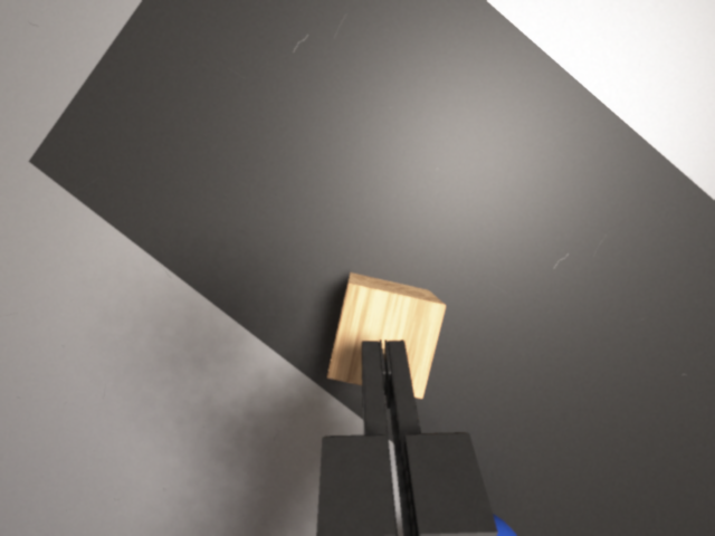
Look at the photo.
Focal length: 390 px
Question: how much do we shift the wrist sideways to center the fingers on the cube
Answer: Right 0.3 cm

Question: How far should you strafe to line up with the spot at (521, 477)?
(A) left 8.1 cm (B) right 8.1 cm
Answer: B

Question: Determine if the end effector, advanced 6 cm along its pointing direction, would still be short of the cube.
(A) No (B) Yes
Answer: A

Question: I need to line up with the spot at (603, 441). How far sideways?
(A) left 12.5 cm (B) right 12.5 cm
Answer: B

Question: how far forward must the claw go to be level with the spot at (521, 477)
Answer: 1.5 cm

